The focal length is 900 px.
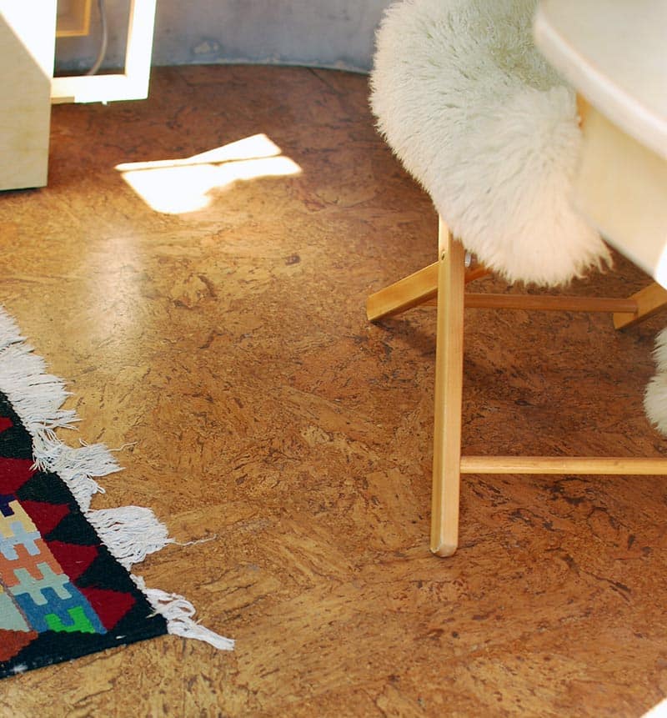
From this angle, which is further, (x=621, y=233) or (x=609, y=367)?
(x=609, y=367)

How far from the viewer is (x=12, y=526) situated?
123 centimetres

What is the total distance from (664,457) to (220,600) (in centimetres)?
80

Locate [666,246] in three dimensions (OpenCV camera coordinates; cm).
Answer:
(27, -9, 74)

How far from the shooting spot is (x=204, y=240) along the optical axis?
1.90 m

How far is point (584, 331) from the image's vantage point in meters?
1.79

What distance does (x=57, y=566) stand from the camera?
118cm

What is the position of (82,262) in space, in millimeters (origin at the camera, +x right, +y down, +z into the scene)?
(-497, -191, 1779)

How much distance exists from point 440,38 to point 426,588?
0.74 metres

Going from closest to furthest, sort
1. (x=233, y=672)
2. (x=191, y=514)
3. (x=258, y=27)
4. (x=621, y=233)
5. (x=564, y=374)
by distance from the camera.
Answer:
1. (x=621, y=233)
2. (x=233, y=672)
3. (x=191, y=514)
4. (x=564, y=374)
5. (x=258, y=27)

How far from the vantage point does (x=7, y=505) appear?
1.26m

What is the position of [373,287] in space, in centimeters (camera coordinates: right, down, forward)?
(8, -15, 183)

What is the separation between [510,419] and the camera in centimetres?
155

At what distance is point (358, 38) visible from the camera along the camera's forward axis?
2.71m

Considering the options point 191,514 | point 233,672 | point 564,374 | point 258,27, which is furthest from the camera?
point 258,27

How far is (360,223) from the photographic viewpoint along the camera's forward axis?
203 centimetres

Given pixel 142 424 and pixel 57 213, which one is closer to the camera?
pixel 142 424

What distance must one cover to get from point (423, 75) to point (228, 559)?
2.29 ft

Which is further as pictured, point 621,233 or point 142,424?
point 142,424

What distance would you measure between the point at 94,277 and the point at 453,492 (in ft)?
2.81

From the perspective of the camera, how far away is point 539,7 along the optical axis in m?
0.82

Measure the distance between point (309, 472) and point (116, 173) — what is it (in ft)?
3.38

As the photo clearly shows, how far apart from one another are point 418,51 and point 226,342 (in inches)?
25.5
